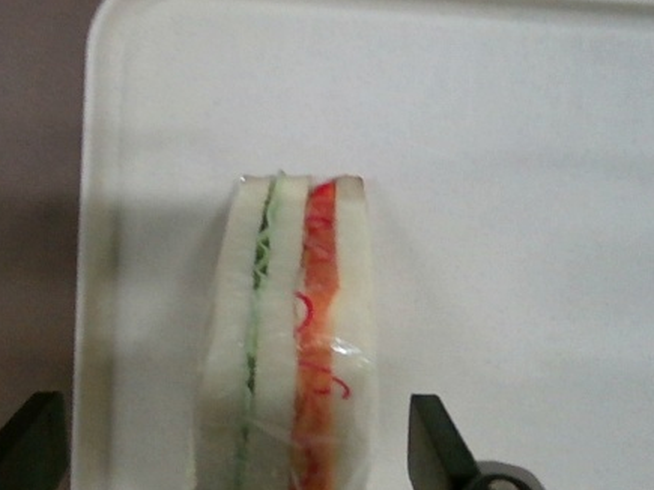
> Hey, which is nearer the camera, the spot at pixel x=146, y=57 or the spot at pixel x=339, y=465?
the spot at pixel x=339, y=465
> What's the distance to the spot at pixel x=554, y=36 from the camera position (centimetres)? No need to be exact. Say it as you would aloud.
twenty-three centimetres
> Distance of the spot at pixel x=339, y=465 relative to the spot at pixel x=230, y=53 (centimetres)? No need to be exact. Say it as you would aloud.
fifteen centimetres
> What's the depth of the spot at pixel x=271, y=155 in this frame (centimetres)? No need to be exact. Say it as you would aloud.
twenty-three centimetres
